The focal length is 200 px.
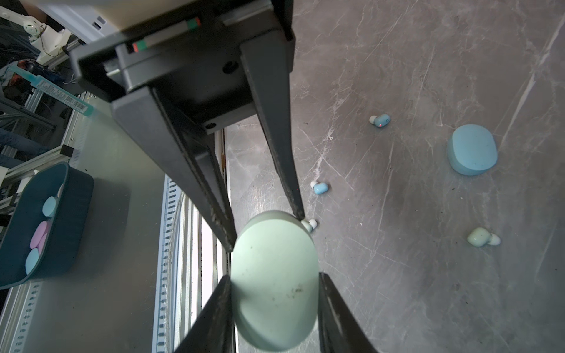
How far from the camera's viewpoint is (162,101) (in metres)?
0.088

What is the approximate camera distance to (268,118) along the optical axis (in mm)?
90

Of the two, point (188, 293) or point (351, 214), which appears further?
point (188, 293)

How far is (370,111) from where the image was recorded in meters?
0.327

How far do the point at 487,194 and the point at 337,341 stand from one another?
29.4cm

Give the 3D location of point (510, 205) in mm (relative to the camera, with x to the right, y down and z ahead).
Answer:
(272, 38, 229)

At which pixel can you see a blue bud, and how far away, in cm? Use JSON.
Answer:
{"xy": [380, 119], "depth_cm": 30.2}

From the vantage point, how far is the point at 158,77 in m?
0.082

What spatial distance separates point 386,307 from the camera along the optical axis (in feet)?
0.765

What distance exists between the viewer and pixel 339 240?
275 mm

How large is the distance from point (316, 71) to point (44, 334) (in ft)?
2.381

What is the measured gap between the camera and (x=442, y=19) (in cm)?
34.4

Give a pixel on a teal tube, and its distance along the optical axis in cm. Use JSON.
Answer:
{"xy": [55, 91], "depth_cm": 57.4}

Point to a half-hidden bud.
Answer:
(311,224)

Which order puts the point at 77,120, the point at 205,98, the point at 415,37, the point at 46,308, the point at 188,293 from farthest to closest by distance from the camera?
the point at 77,120
the point at 46,308
the point at 415,37
the point at 188,293
the point at 205,98

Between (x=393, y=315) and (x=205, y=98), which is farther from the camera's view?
(x=393, y=315)

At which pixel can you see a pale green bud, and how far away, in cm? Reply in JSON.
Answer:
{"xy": [483, 237], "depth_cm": 21.6}

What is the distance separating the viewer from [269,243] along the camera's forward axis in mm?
85

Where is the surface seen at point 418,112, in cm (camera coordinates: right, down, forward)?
(21.7, -8.2, 30.1)

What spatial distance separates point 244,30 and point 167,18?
3.3 centimetres

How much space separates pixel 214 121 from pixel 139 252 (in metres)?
0.378
